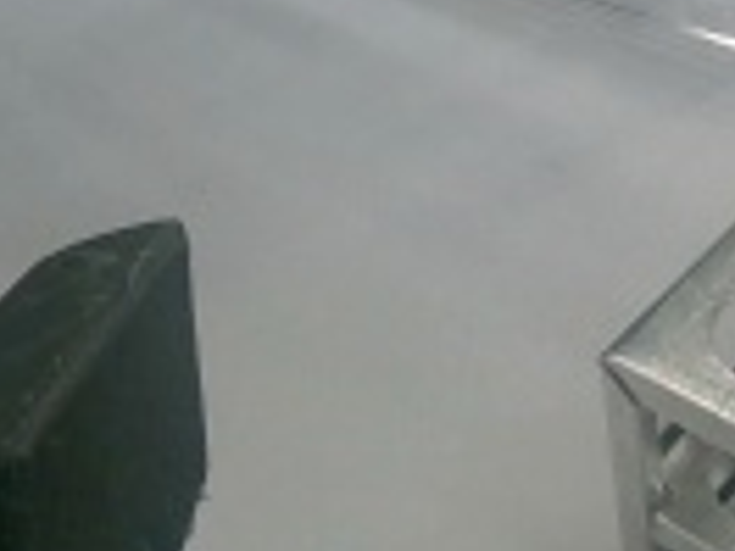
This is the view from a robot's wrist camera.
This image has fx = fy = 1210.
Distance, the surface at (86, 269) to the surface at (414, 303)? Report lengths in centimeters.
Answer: Estimated: 18.0 centimeters.
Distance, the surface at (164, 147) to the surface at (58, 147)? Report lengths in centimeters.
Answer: Estimated: 3.1 centimeters.
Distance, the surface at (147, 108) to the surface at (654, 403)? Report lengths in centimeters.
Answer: Estimated: 22.8 centimeters.
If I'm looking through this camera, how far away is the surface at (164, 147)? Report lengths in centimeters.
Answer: I'd estimate 33.3 centimeters.
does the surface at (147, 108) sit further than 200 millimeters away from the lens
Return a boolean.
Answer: True
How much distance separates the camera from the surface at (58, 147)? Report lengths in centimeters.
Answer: The depth is 34.2 centimeters.
